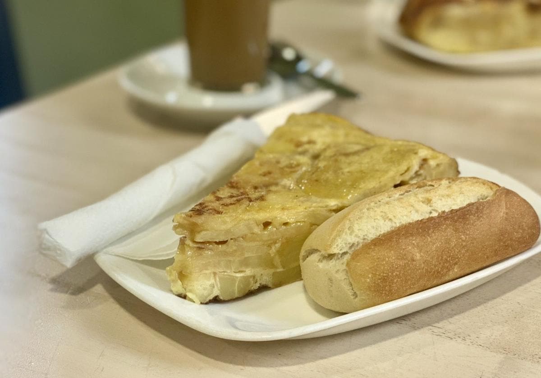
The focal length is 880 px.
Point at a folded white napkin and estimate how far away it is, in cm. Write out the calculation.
Position in the image: (149, 201)
Opposite edges: (56, 258), (262, 133)
Apparent span = sqrt((262 - 56)**2 + (258 - 133)**2) = 241 px
Actual span ~ 11.7 cm
Distance = focal length * actual span / apparent span = 880 * 11.7 / 241 = 42.7 cm
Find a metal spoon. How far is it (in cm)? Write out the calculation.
Position in the image: (303, 67)
Opposite edges: (271, 51), (359, 96)
Apparent span = sqrt((359 - 271)**2 + (96 - 51)**2) = 99 px
Actual span ~ 7.2 cm
Distance = focal length * actual span / apparent span = 880 * 7.2 / 99 = 64.0 cm
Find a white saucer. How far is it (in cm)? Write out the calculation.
Position in the image: (194, 101)
Opposite edges: (118, 78), (339, 80)
Apparent span = sqrt((339 - 118)**2 + (80 - 78)**2) = 221 px
Actual span ~ 15.0 cm
Distance = focal length * actual span / apparent span = 880 * 15.0 / 221 = 59.7 cm
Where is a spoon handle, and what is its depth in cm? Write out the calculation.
Position in the image: (333, 86)
Opposite edges: (303, 73), (359, 97)
Apparent span = sqrt((359 - 303)**2 + (97 - 73)**2) = 61 px
Actual span ~ 4.1 cm
Distance = focal length * actual span / apparent span = 880 * 4.1 / 61 = 59.1 cm
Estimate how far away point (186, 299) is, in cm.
39.1
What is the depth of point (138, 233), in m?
0.427
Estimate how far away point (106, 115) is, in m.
0.607
